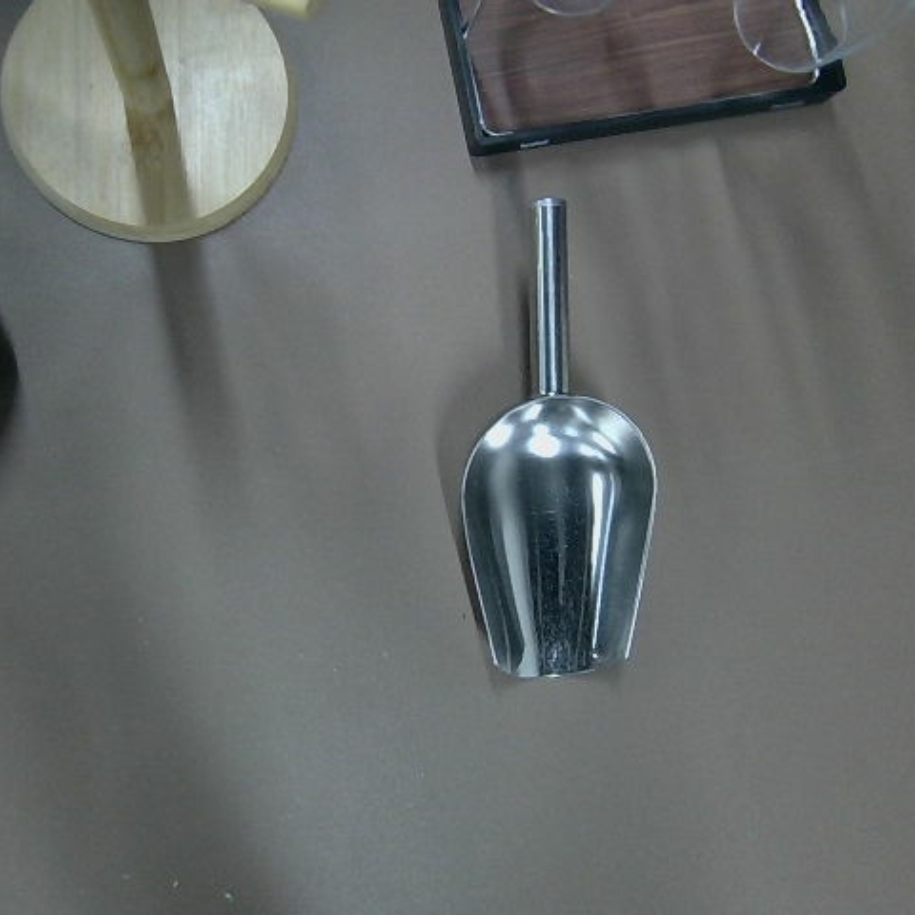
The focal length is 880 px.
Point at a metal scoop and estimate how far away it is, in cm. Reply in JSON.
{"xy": [559, 481], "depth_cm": 43.4}
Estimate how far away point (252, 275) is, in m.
0.460
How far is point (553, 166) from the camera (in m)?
0.479
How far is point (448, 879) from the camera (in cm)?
44.9
